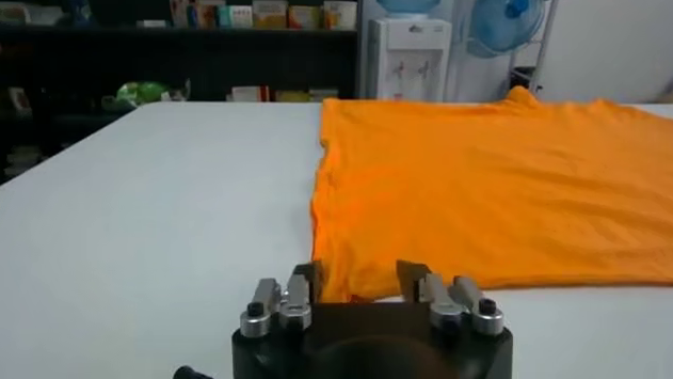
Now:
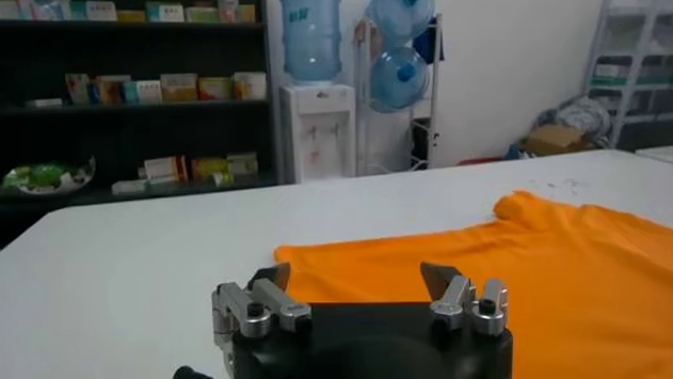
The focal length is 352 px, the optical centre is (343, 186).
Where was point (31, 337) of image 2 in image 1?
[120, 195]
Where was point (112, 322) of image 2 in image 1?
[189, 195]
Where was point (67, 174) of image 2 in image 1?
[167, 93]
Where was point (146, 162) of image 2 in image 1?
[234, 89]
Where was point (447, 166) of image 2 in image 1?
hidden
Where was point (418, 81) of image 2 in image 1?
[530, 18]
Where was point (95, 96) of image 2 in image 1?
[193, 19]
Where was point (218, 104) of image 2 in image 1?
[305, 32]
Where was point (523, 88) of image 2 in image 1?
[665, 38]
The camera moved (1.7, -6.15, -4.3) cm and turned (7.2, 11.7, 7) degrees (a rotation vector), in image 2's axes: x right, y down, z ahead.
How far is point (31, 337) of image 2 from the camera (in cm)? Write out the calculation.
Same point in image 1: (120, 195)
Lens distortion: small
Corrected for the turn = (120, 195) rotated by (-7.2, -11.7, -7) degrees = (3, 283)
Disparity in y = 283 - 337 = -54 px
Pixels from centre = 283 - 186 = 97 px
Depth = (focal length * move down - pixels from centre * move ahead) / disparity = (352 * (-6.15) - 97 * (-4.3)) / (-54) = (-2164.8 - (-417.1)) / (-54) = -1747.7 / (-54) = 32.4 cm
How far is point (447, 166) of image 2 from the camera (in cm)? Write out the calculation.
Same point in image 1: hidden, so can't triangulate
Depth: about 228.7 cm
